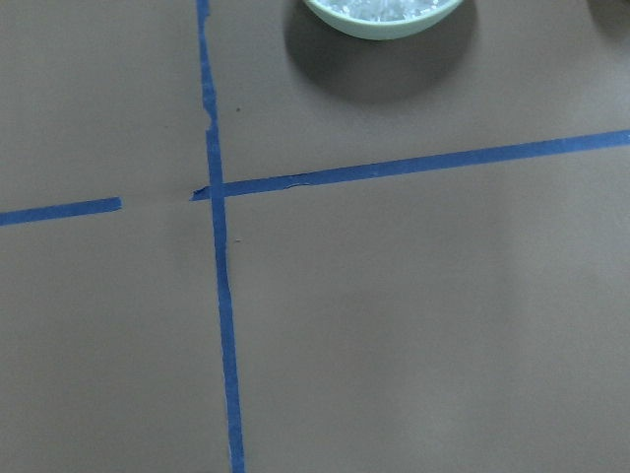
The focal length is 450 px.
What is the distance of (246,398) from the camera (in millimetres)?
314

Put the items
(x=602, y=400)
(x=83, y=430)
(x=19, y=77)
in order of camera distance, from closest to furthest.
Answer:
(x=602, y=400)
(x=83, y=430)
(x=19, y=77)

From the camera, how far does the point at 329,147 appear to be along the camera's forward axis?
12.71 inches

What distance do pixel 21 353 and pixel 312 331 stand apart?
21.5 centimetres

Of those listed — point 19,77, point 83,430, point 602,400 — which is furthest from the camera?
point 19,77

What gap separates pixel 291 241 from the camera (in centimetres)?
32.0

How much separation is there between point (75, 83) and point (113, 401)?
23.8cm

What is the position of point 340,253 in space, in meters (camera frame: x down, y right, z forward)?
(0.013, 0.017, 0.316)

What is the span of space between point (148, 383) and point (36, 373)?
8.5 cm

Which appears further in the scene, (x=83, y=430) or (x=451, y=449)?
(x=83, y=430)

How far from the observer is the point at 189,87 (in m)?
0.336

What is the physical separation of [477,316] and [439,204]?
0.080 m

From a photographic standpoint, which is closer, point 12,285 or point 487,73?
point 487,73

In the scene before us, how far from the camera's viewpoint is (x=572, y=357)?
297mm

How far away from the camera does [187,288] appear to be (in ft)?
1.064

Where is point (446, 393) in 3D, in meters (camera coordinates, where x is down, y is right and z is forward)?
(0.105, 0.086, 0.302)

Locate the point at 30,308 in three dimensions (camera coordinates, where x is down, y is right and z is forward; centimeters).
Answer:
(5.4, -21.1, 33.4)

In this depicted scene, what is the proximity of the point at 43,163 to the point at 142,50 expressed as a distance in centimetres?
11.2

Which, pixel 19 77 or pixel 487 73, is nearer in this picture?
pixel 487 73

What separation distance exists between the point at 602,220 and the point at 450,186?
0.102 m

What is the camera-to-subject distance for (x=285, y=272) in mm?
319

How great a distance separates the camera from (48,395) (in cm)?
32.7

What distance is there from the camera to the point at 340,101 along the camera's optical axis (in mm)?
325
